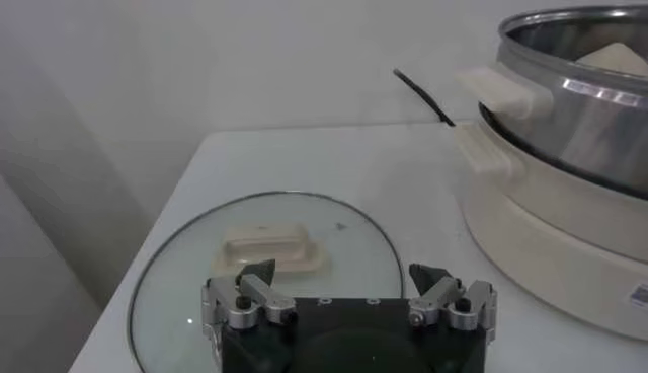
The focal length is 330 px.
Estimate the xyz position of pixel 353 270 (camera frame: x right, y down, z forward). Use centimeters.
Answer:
(3.1, 9.1, 36.9)

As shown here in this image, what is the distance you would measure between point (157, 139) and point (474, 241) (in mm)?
572

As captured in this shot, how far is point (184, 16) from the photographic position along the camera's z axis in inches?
20.02

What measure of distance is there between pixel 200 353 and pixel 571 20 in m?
0.51

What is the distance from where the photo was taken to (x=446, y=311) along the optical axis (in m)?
0.15

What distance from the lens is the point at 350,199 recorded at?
0.47 m

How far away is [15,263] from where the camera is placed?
0.54 m

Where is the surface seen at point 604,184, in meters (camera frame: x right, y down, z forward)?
(0.206, -0.002, 0.243)

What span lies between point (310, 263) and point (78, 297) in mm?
609

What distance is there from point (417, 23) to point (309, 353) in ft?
1.77

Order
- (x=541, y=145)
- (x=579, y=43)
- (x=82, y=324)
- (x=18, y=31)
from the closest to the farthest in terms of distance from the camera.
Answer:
(x=541, y=145) < (x=579, y=43) < (x=18, y=31) < (x=82, y=324)

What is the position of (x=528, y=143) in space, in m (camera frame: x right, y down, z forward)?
(0.173, -0.038, 0.283)

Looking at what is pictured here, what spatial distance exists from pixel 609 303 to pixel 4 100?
88.3 cm

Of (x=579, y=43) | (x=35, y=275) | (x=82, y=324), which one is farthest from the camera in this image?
(x=82, y=324)

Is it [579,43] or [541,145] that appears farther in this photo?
[579,43]

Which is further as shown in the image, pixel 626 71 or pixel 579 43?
pixel 579 43

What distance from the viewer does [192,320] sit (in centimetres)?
32.3

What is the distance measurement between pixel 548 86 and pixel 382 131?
372 mm

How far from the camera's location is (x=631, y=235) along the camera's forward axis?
0.815 feet

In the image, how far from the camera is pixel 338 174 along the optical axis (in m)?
0.52

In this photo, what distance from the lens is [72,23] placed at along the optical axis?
50.5 centimetres

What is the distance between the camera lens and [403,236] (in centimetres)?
41.2
